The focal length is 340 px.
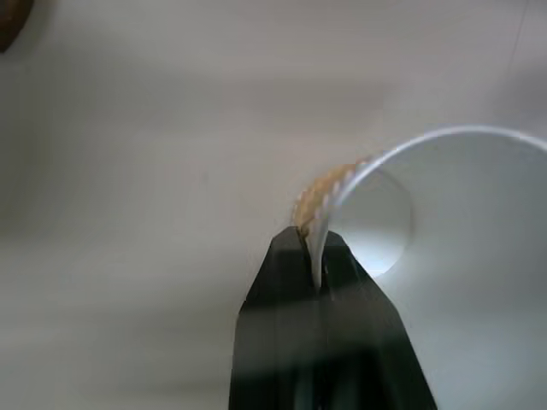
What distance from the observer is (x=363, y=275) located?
0.069 metres

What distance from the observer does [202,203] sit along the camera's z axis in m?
0.146

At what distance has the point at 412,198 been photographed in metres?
0.131

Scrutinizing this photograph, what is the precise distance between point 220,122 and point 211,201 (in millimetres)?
34

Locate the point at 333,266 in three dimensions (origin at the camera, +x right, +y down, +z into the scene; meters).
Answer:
(0.013, 0.013, 0.070)

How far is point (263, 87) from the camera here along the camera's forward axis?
5.77 inches

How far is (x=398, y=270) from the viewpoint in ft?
0.446

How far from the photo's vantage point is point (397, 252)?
0.138 meters

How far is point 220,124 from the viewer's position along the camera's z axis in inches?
5.67

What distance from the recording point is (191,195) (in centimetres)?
14.4

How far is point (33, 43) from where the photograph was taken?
117 millimetres

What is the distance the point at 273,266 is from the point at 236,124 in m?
0.091

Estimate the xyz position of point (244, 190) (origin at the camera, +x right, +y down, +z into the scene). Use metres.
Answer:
(-0.011, -0.006, 0.151)

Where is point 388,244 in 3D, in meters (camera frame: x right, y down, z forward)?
(0.049, 0.016, 0.137)

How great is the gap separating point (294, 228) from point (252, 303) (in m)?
0.029

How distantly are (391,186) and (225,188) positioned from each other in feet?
0.228
